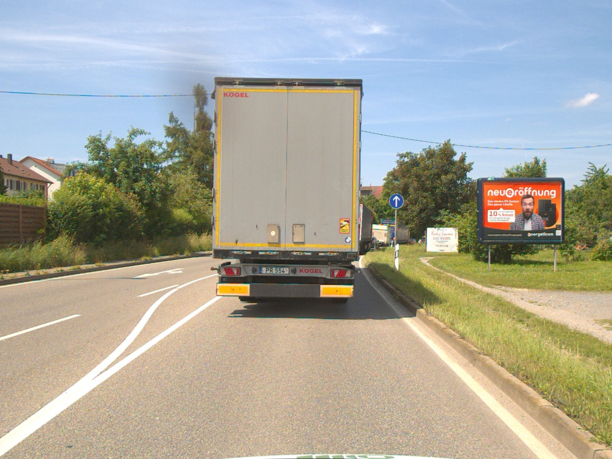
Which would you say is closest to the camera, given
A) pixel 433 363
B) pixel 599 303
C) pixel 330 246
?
pixel 433 363

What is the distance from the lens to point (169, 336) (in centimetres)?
889

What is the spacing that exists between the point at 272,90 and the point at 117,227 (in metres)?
18.8

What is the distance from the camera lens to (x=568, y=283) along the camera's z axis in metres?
22.9

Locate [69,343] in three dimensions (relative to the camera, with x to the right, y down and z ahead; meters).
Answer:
(-3.11, 1.43, 8.19)

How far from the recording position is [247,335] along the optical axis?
897 cm

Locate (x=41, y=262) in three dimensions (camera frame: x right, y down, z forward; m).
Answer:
(-8.42, 0.99, 19.79)

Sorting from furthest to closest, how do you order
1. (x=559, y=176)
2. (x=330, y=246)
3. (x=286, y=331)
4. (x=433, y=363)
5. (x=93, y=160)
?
1. (x=93, y=160)
2. (x=559, y=176)
3. (x=330, y=246)
4. (x=286, y=331)
5. (x=433, y=363)

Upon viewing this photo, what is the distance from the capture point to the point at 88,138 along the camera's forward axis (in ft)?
102

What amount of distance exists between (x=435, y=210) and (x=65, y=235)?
34.1m

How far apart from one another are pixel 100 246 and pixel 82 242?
3.64 feet

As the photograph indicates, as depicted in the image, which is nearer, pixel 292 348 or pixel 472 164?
pixel 292 348

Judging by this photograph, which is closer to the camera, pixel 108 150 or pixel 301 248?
pixel 301 248

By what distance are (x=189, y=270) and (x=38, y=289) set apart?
770cm

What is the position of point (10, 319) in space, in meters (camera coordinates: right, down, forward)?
(-4.88, 1.42, 10.25)

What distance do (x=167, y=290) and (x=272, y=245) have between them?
18.8 feet

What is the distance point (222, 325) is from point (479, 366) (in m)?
4.57

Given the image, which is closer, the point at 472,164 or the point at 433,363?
the point at 433,363

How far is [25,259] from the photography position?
1913 centimetres

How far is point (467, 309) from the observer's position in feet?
33.9

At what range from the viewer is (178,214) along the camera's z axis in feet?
126

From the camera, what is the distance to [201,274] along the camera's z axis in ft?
67.8

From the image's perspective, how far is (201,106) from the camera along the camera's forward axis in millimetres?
58720
